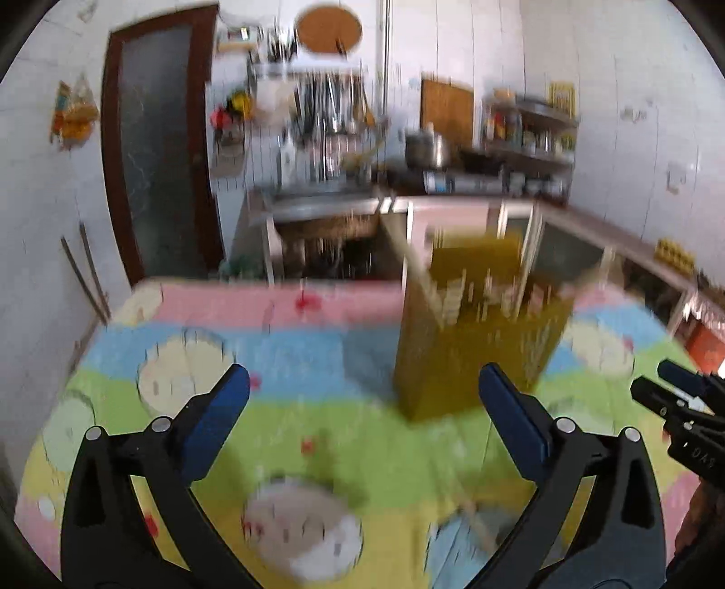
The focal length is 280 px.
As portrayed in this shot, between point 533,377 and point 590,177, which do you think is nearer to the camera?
point 533,377

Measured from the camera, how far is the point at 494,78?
4.838 feet

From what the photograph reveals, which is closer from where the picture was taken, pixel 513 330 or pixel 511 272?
pixel 513 330

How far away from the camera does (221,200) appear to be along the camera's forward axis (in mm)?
1279

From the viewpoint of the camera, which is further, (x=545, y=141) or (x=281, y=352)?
(x=545, y=141)

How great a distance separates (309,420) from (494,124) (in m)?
2.106

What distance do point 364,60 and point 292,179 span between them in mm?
805

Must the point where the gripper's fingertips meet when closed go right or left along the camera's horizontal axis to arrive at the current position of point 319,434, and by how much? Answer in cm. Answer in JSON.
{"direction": "left", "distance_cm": 4.0}

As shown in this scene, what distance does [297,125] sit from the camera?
1.207m

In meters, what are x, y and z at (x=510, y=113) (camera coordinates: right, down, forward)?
(1.052, -1.244, 1.499)

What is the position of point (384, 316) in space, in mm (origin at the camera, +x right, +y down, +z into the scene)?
(31, 39, 387)

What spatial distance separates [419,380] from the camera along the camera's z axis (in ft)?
0.732

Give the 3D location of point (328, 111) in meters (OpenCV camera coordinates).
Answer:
(-0.168, -0.885, 1.192)

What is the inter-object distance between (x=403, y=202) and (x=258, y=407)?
3.174ft

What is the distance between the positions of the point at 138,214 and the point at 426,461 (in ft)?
5.416

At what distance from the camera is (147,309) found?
364 millimetres

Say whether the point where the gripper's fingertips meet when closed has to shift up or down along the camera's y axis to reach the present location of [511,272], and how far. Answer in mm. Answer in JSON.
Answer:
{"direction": "up", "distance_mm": 52}

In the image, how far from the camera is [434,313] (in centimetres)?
19.1

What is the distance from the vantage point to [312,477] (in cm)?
19.6

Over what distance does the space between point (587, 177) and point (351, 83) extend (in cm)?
168.8

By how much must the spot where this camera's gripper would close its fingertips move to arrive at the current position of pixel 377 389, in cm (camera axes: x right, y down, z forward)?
(1.6, 7.2, 15.2)

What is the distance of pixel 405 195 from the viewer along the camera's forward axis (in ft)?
3.700

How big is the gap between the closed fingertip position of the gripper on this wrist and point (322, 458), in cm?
14.5

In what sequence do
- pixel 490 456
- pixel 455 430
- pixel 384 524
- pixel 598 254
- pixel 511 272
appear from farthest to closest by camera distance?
pixel 598 254
pixel 511 272
pixel 455 430
pixel 490 456
pixel 384 524

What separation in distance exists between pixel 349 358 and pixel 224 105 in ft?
4.535

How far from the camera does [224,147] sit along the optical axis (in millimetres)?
1021

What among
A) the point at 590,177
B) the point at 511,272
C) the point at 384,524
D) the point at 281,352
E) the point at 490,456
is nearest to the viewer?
the point at 384,524
